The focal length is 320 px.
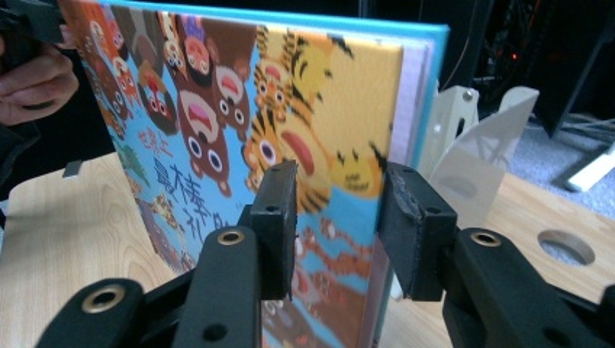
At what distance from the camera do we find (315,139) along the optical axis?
100 mm

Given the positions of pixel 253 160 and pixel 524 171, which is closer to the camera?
pixel 253 160

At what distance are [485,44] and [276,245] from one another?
182.7 cm

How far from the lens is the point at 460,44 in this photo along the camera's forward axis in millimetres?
1395

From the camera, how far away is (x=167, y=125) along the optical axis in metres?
0.185

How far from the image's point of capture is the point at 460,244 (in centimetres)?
6.9

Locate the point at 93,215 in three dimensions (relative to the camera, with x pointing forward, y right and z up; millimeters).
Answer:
(416, -284, -55)

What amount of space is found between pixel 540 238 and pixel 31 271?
1.874ft

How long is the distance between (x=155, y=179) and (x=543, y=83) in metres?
1.912

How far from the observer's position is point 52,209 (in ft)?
1.415

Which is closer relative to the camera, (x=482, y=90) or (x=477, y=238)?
(x=477, y=238)

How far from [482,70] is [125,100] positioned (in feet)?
5.791

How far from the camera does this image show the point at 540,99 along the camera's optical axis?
61.72 inches

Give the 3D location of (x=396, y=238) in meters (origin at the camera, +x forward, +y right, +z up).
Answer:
(0.086, 0.024, -0.018)

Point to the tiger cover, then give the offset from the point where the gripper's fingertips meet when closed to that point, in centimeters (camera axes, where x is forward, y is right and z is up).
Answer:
(218, 109), offset (2.6, -4.8, 3.5)

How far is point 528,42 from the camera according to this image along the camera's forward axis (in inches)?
65.33

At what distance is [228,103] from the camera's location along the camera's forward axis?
0.422 ft

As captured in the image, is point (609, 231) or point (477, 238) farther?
point (609, 231)
